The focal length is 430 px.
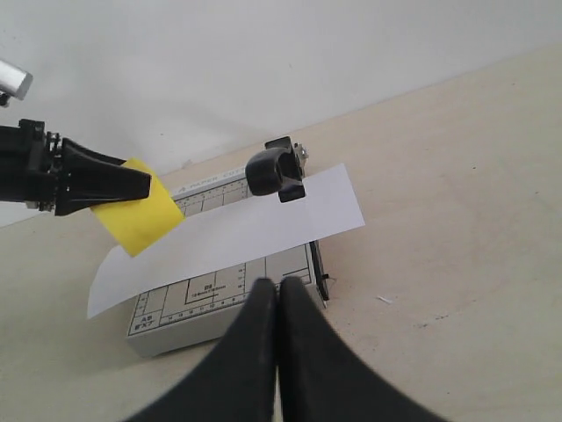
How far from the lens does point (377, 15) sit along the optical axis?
0.575m

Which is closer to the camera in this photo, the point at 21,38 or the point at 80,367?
the point at 80,367

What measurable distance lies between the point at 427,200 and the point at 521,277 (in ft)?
0.411

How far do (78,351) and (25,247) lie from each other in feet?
1.005

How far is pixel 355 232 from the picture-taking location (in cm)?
44.5

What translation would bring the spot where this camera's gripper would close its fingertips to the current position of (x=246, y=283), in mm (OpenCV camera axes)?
(-29, 49, 267)

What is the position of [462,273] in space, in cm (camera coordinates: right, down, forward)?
(15.2, 6.7, 36.1)

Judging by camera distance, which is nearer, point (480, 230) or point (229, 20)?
point (480, 230)

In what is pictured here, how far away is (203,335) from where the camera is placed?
0.387 metres

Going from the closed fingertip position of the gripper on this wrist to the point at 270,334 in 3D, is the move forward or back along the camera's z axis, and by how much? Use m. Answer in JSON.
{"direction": "back", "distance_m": 0.033}

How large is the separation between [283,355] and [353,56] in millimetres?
568

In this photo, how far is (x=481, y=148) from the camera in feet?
1.580

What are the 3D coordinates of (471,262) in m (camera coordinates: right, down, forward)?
(0.162, 0.058, 0.367)

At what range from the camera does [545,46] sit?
606 mm

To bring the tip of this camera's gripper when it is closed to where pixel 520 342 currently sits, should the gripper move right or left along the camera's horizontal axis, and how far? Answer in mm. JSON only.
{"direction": "right", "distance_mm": 167}

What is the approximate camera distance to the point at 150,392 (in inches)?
14.83

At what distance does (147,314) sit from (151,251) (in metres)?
0.096

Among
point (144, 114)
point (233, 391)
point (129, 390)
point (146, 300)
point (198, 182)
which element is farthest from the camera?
point (144, 114)

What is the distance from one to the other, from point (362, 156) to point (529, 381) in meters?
0.324

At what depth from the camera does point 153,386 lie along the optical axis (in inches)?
14.99

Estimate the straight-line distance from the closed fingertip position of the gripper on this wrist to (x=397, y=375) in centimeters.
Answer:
23.2

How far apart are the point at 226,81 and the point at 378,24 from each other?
0.223 m

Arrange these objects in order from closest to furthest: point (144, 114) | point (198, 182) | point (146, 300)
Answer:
point (146, 300)
point (198, 182)
point (144, 114)

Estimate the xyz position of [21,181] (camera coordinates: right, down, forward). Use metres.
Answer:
(-0.183, -0.008, 0.310)

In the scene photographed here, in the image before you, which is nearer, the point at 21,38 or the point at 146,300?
the point at 146,300

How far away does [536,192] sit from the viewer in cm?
40.4

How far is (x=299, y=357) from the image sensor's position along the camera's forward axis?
0.256 feet
